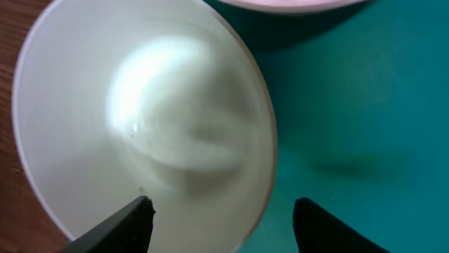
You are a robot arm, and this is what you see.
Determine if the end effector, advanced 0.8 inches along its pointing direction, would still be short of the white bowl at (x=89, y=34). Yes or no? yes
The teal tray at (x=353, y=60) — depth? Give it in inches. The depth is 4.2 inches.
How far is the teal tray at (x=353, y=60) displaced sideways from the gripper fingers? Give it in inches. Just about 2.4 inches right.
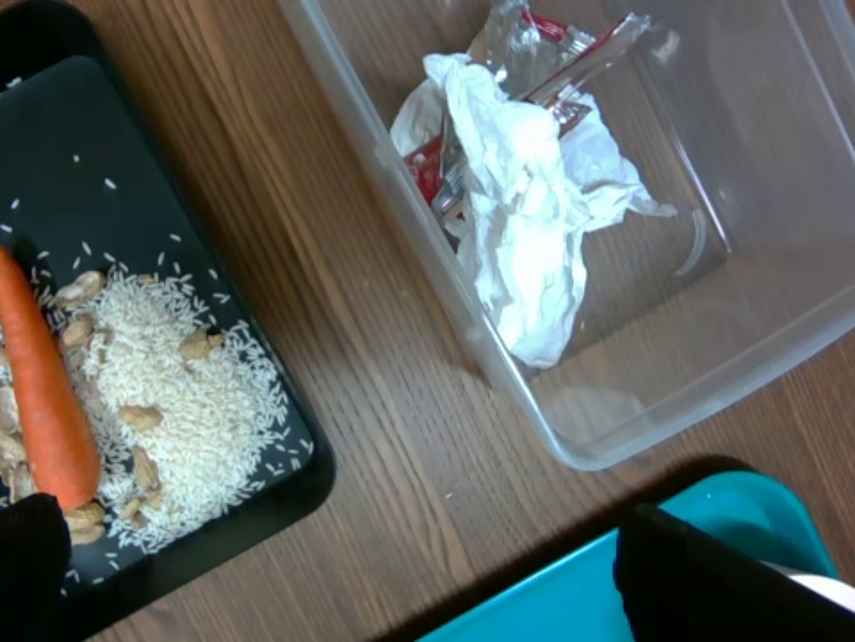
Determine if the end effector, advanced 3.2 inches along its pointing direction, would still be short of the teal tray at (x=740, y=507). Yes or no? yes
How far is the teal tray at (x=740, y=507) displaced sideways from the gripper fingers? Give it in inches. Just about 9.1 inches right.
